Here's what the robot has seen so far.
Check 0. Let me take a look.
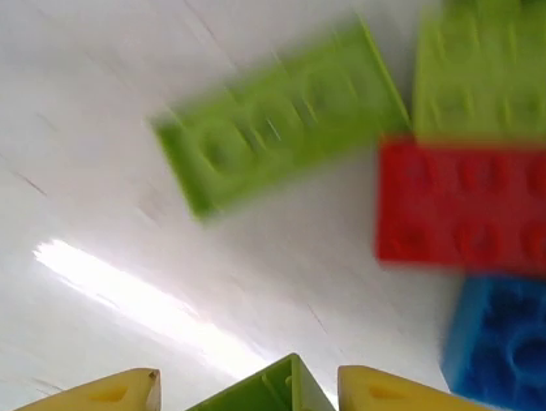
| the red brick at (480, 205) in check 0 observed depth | 5.0 inches |
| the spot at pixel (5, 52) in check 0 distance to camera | 6.2 inches |
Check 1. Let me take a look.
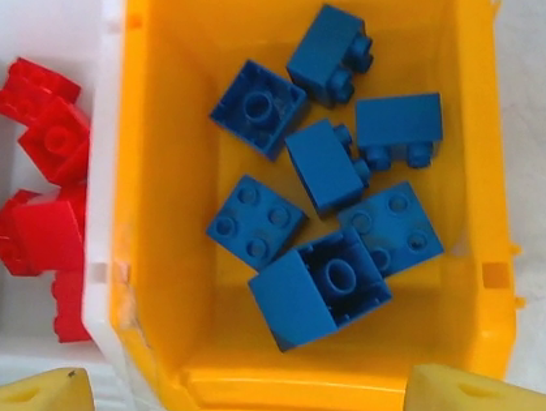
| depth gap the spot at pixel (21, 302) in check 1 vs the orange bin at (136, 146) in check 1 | 3.5 inches |
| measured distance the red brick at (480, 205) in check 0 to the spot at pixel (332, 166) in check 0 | 1.6 inches |
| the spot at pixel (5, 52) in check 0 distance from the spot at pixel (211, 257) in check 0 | 3.7 inches |
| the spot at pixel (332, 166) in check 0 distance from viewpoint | 5.9 inches |
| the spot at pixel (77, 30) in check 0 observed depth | 6.1 inches |
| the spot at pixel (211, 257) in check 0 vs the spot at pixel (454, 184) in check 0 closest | The spot at pixel (454, 184) in check 0 |
